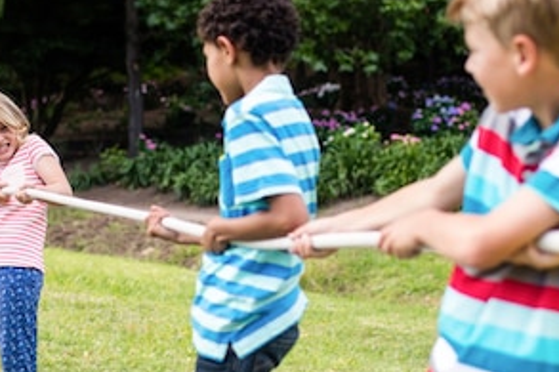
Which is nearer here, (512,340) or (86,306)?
(512,340)

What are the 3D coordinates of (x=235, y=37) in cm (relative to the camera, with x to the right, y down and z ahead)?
(-12, -40, 320)

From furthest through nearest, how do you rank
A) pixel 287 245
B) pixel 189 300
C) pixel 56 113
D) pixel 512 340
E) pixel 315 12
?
pixel 56 113, pixel 315 12, pixel 189 300, pixel 287 245, pixel 512 340

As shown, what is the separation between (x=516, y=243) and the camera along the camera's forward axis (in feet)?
6.84

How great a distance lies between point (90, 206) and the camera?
3.51 meters

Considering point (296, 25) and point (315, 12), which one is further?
point (315, 12)

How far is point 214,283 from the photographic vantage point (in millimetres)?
3235

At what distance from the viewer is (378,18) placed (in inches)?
645

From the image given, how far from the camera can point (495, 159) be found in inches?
92.3

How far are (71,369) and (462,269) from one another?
4809 millimetres

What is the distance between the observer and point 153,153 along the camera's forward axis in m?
17.4

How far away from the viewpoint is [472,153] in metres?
2.42

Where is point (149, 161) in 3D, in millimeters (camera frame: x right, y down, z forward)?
(-1912, -365, 17248)

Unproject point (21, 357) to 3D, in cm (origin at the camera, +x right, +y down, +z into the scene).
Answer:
(-101, 67, 456)

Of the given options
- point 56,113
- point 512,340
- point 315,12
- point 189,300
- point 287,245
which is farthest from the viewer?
point 56,113

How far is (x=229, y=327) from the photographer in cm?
318

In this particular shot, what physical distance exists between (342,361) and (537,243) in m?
5.50

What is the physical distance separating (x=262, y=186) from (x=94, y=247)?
10686 mm

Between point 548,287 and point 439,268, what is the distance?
9032mm

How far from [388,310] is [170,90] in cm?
1185

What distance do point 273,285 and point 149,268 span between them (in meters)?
8.18

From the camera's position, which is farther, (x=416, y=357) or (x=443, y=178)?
(x=416, y=357)

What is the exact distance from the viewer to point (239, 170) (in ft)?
10.2
